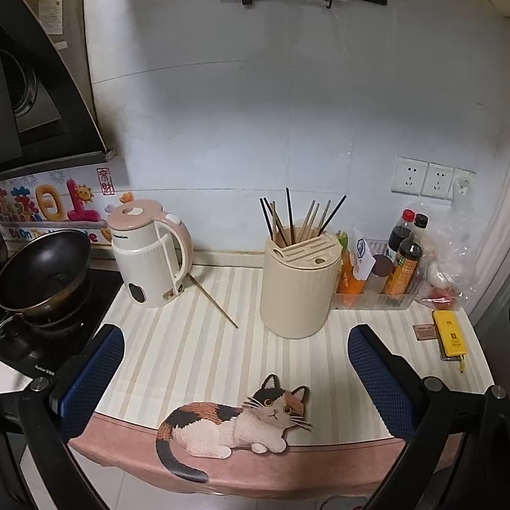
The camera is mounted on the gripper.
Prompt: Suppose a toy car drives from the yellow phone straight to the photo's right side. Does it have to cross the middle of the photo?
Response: no

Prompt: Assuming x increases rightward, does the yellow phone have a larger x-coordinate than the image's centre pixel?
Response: yes

